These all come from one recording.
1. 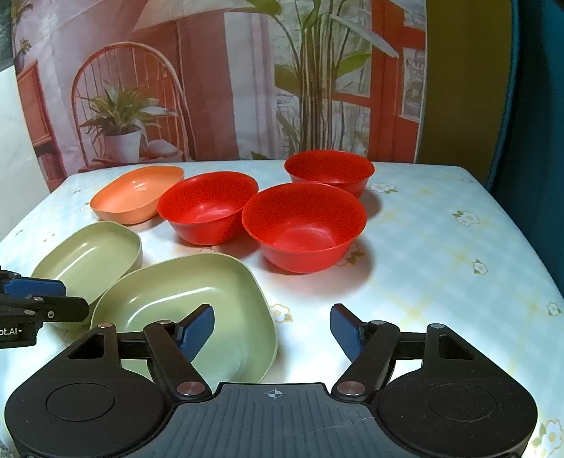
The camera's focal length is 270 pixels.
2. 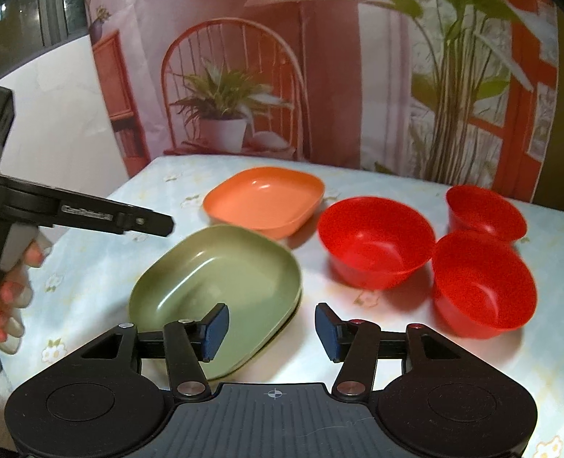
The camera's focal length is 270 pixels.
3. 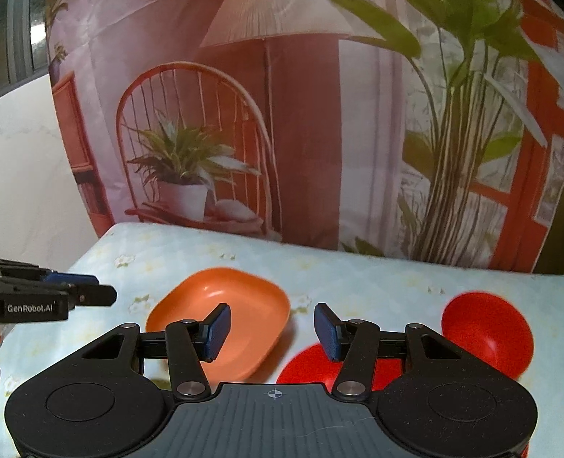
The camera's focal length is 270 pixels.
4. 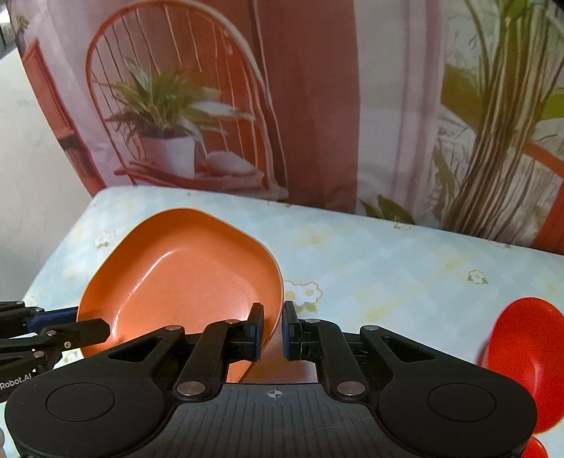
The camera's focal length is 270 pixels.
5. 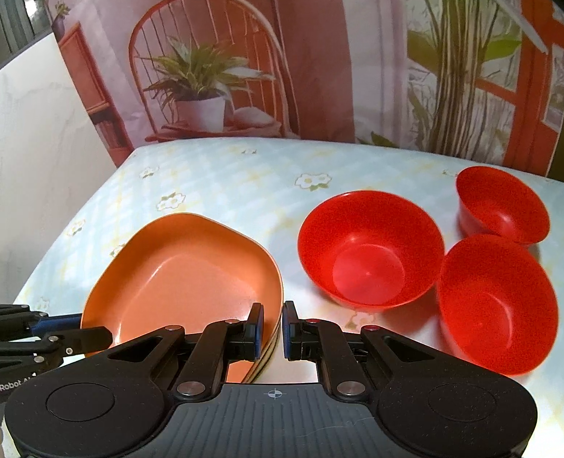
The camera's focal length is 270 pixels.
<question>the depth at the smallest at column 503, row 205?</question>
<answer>I'd say 24.1 cm.</answer>
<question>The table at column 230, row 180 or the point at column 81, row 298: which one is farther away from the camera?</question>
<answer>It's the table at column 230, row 180.</answer>
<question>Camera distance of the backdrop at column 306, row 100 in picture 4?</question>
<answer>Estimated at 30.8 cm.</answer>
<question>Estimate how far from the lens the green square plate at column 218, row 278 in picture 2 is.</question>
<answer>It's roughly 27.1 cm from the lens.</answer>
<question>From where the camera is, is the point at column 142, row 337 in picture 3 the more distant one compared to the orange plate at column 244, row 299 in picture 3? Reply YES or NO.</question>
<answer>NO.</answer>
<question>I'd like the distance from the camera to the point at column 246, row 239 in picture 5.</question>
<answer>16.4 cm or so.</answer>
